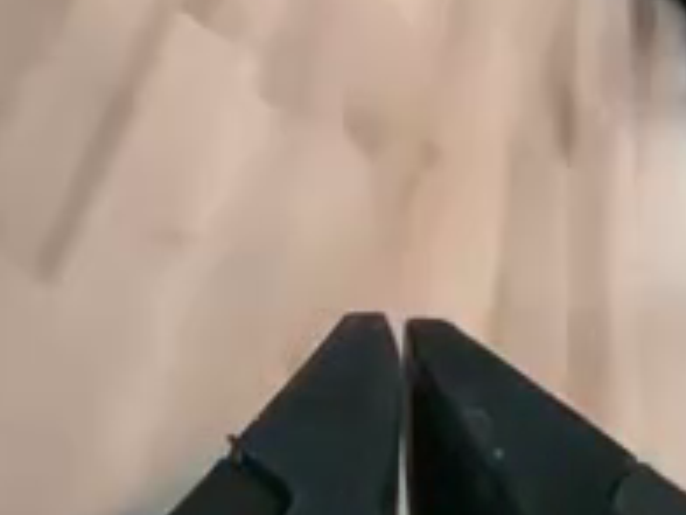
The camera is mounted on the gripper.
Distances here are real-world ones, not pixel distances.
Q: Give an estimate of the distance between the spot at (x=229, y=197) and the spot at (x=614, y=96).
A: 296 mm
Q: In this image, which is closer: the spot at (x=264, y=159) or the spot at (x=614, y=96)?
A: the spot at (x=264, y=159)
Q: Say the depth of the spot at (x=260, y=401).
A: 440 mm
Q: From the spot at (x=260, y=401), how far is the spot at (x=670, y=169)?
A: 340 mm
